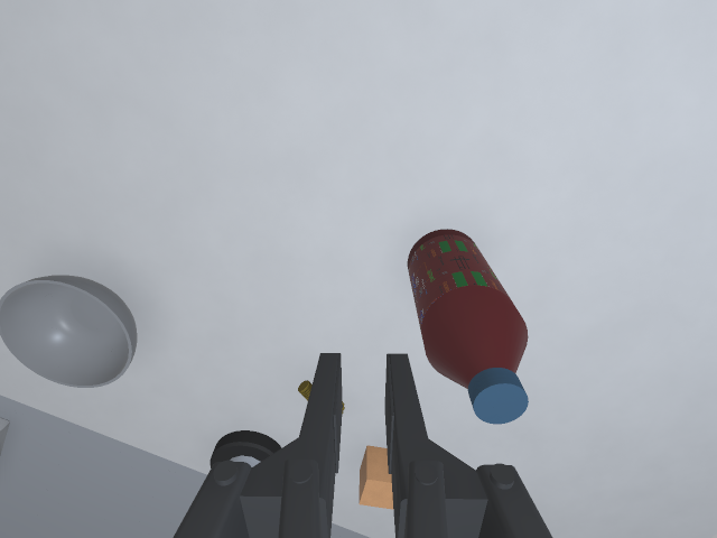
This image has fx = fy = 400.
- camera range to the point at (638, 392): 45.2 cm.
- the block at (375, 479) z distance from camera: 45.8 cm.
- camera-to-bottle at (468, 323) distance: 24.8 cm.
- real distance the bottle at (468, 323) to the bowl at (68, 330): 41.3 cm.
